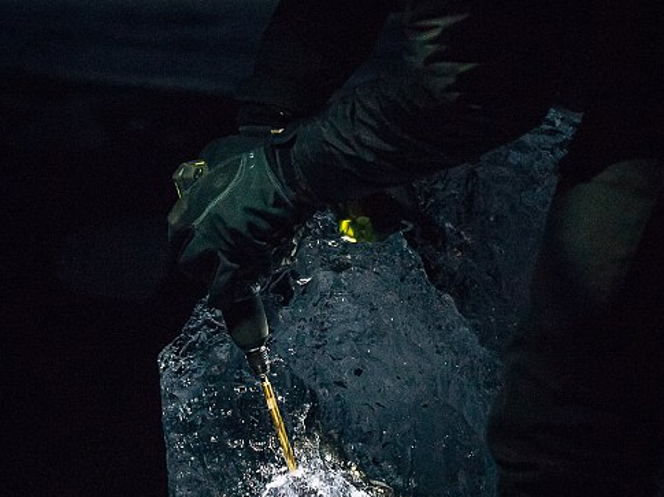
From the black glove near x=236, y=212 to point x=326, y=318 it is 1 foot.
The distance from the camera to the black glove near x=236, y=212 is 5 feet.
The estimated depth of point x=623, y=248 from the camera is 4 feet.
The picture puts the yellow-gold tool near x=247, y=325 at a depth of 5 feet.
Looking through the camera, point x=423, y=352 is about 5 feet away.
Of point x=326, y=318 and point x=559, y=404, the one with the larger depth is point x=326, y=318.
